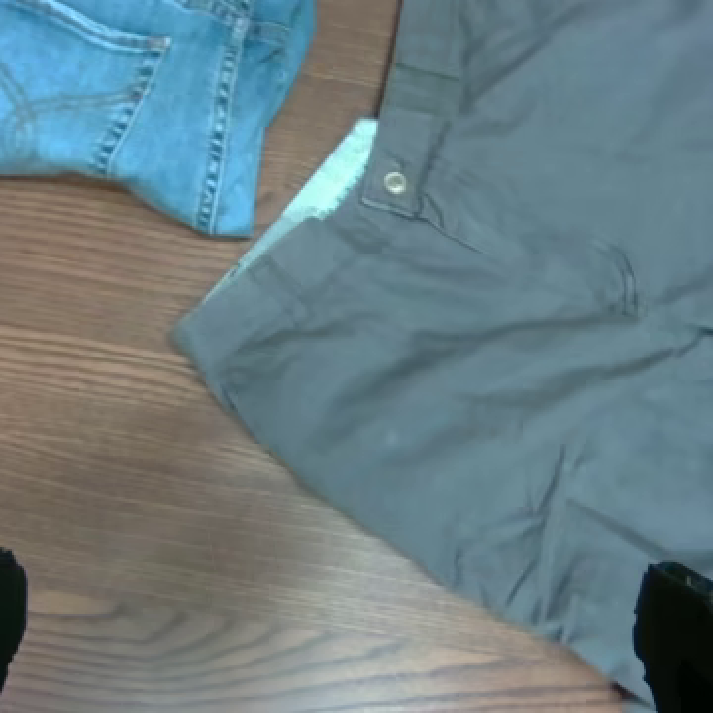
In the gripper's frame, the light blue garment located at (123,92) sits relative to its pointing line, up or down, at 0.046 m up.
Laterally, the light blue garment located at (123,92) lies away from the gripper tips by 0.130 m to the left.
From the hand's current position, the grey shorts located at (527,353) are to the right.
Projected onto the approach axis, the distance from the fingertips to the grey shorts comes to 0.336 m.
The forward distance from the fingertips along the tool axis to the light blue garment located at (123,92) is 0.354 m.
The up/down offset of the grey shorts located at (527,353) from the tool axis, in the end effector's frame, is 0.124 m down.
